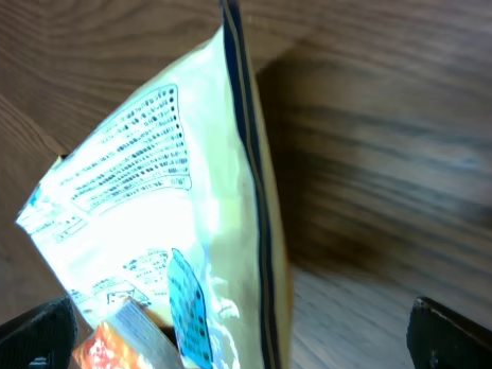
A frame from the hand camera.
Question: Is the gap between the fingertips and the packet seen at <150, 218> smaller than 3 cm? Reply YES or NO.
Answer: NO

